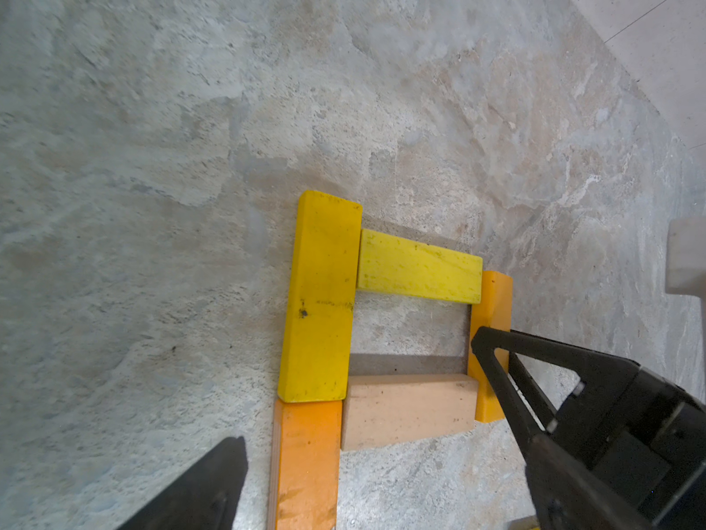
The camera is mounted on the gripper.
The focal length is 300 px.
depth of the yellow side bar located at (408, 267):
159 millimetres.
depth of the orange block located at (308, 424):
130 millimetres.
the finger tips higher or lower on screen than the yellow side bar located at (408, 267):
Lower.
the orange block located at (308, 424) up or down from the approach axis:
Down.
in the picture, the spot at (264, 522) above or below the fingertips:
Below.
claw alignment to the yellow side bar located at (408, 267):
12 millimetres right, 21 millimetres up.
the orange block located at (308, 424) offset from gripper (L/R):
34 millimetres left.
